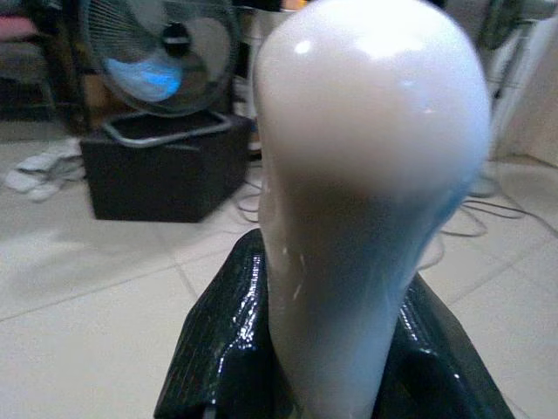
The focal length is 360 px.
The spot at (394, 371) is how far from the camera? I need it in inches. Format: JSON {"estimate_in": 2.3}
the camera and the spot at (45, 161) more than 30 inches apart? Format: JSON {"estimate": true}
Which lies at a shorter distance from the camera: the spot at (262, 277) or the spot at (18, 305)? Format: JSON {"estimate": "spot at (262, 277)"}
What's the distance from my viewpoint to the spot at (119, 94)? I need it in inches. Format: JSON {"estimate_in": 37.1}
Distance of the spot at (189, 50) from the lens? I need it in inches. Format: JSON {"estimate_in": 37.9}
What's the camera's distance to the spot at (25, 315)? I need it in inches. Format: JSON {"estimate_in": 33.1}
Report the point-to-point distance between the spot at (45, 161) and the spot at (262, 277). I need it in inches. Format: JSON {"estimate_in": 55.2}
